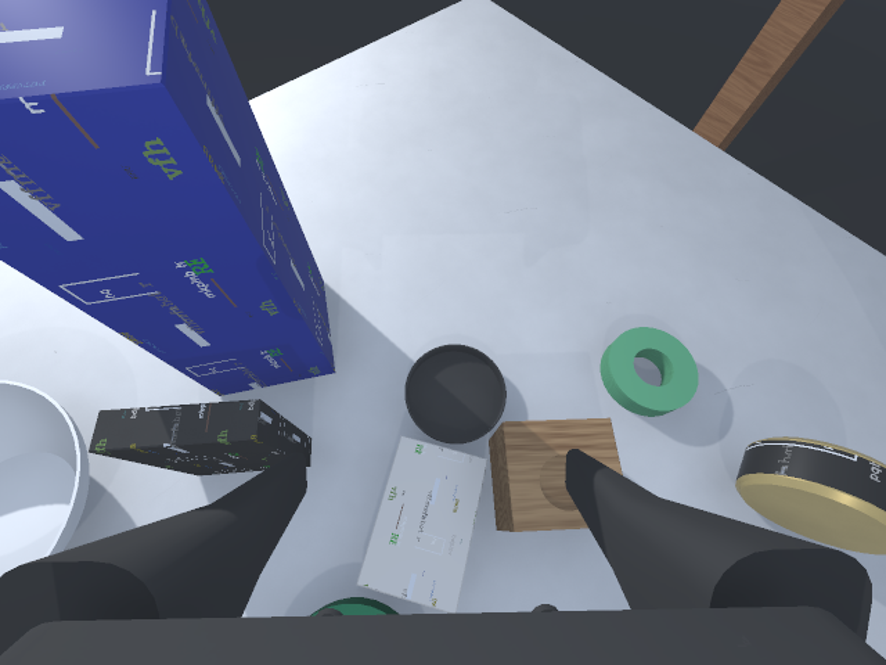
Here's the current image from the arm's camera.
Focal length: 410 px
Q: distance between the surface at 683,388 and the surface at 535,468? approx. 156 mm
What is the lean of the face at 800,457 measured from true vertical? approx. 38 degrees
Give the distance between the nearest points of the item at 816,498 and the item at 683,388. approx. 46 mm
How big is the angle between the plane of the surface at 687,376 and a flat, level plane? approx. 0 degrees
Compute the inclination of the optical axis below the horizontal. approx. 65 degrees
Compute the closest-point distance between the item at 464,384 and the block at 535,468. approx. 4 mm
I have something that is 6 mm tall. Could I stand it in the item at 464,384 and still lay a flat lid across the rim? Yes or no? yes
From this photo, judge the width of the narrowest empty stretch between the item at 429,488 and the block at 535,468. approx. 5 mm
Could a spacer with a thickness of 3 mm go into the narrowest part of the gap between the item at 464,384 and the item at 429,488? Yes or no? yes
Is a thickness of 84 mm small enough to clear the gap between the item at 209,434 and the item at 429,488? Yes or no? no
